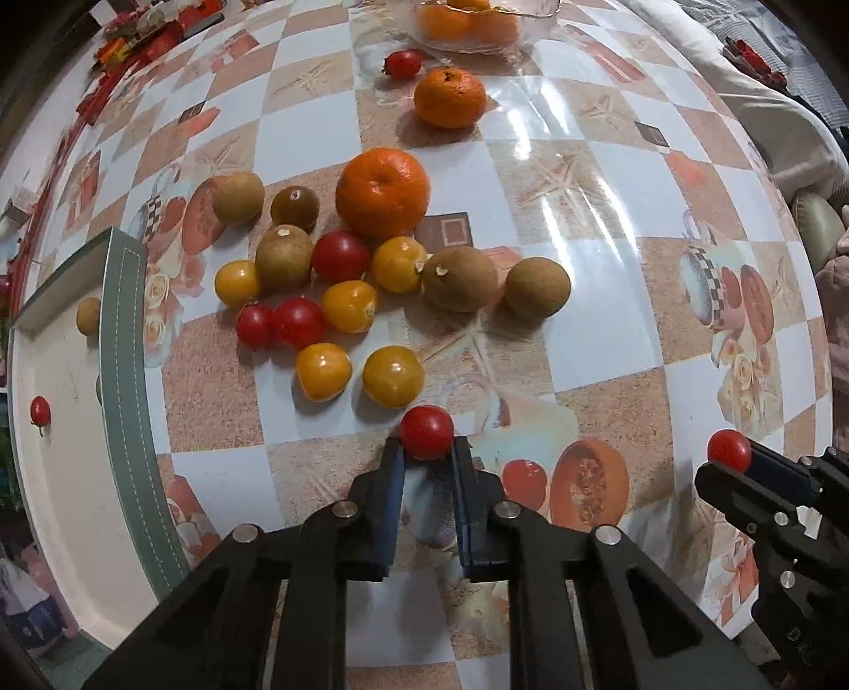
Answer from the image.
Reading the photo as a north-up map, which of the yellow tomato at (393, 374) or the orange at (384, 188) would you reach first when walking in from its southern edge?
The yellow tomato
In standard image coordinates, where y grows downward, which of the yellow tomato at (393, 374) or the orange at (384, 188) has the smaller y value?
The orange
